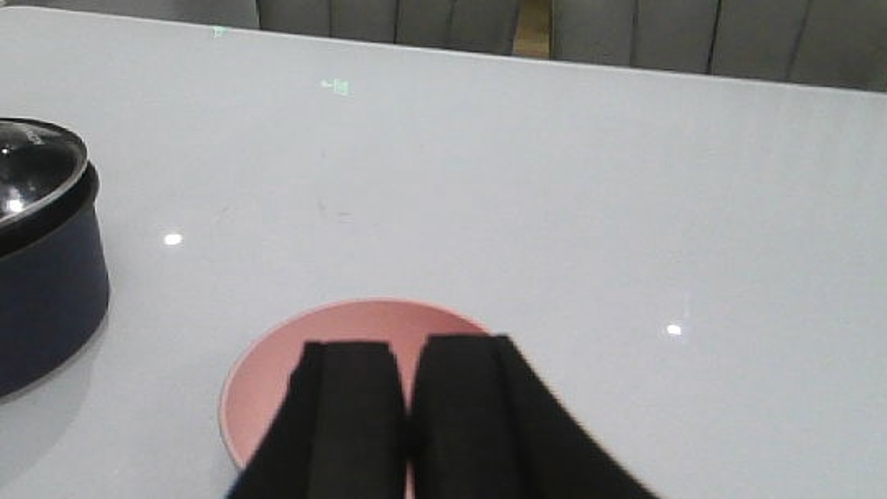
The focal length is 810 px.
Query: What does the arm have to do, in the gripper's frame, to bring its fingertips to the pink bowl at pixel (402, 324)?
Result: right 0.2 cm, down 14.1 cm, forward 25.7 cm
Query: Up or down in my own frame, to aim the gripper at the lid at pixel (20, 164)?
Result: down
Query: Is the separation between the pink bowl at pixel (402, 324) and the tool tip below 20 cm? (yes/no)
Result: no
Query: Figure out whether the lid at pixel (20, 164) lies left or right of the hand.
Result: left
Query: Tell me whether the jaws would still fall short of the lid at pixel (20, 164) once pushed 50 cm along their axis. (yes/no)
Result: no
